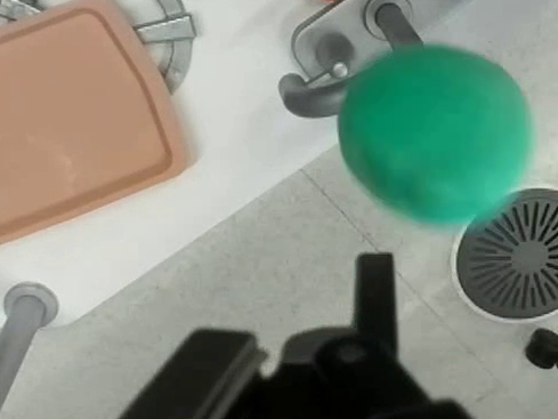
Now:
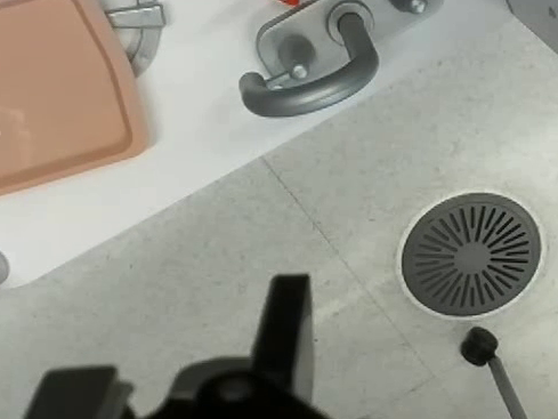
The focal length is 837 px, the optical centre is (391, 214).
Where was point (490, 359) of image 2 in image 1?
[557, 360]
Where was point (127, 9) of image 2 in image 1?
[155, 23]
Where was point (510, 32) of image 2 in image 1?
[548, 19]
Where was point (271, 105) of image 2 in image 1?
[313, 105]
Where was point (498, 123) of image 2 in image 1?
[543, 115]
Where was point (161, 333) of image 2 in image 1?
hidden
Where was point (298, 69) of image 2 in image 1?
[338, 67]
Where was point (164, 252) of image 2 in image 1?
[214, 279]
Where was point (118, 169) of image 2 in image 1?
[160, 192]
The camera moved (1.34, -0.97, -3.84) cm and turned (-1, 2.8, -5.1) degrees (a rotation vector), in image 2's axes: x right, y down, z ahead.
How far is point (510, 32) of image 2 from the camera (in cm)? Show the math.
Match in image 1: (548, 19)
Lens distortion: small
Corrected for the turn = (548, 19) rotated by (1, -2.8, 5.1) degrees = (524, 18)
Parallax in x = 524 - 510 = 14 px
Pixels from centre = 524 - 391 = 133 px
Depth = (focal length * move right - pixels from centre * move ahead) / parallax = (837 * 1.34 - 133 * (-3.84)) / 14 = (1121.58 - (-510.72)) / 14 = 1632.3 / 14 = 116.6 cm
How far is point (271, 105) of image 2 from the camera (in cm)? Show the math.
Match in image 1: (313, 105)
Lens distortion: small
Corrected for the turn = (313, 105) rotated by (1, -2.8, 5.1) degrees = (282, 81)
Parallax in y = 81 - 105 = -24 px
Pixels from centre = 81 - 214 = -133 px
Depth = (focal length * move down - pixels from centre * move ahead) / parallax = (837 * (-0.97) - (-133) * (-3.84)) / (-24) = (-811.89 - 510.72) / (-24) = -1322.61 / (-24) = 55.1 cm
